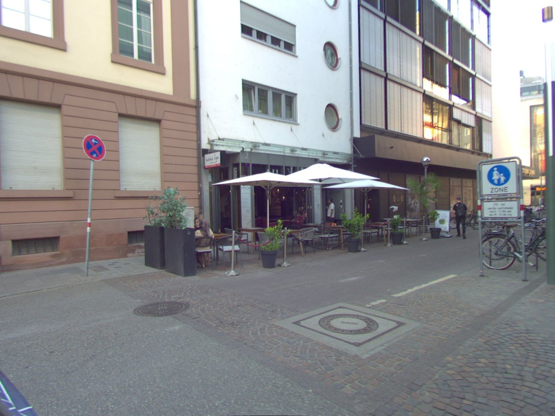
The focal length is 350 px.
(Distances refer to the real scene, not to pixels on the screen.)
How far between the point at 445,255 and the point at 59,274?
996 centimetres

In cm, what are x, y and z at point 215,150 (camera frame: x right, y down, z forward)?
(-221, -198, 1223)

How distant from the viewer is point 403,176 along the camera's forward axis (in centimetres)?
2046

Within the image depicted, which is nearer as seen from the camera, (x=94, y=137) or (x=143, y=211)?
(x=94, y=137)

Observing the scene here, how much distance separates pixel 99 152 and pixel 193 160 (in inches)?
147

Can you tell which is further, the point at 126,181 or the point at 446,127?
the point at 446,127

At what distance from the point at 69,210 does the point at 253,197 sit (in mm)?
6216

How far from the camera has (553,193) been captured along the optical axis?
18.8 feet

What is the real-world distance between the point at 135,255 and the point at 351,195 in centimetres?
1087

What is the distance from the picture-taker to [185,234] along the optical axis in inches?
289

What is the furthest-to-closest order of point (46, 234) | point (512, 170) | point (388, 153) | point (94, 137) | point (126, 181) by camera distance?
point (388, 153)
point (126, 181)
point (94, 137)
point (46, 234)
point (512, 170)

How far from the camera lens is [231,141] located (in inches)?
493

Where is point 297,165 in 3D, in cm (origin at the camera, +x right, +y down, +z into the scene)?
(85, -177, 1478)

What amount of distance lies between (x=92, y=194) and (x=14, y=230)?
193cm

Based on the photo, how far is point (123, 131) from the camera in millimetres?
10172

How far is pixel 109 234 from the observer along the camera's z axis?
9.59m

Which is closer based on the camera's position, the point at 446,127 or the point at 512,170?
the point at 512,170

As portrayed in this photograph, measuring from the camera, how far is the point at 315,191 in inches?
614

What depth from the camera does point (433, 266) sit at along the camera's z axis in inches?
320

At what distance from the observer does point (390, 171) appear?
64.4 feet

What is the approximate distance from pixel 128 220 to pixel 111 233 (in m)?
0.59

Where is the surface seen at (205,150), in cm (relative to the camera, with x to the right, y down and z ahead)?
(-243, -191, 1172)

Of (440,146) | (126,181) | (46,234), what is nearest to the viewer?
(46,234)
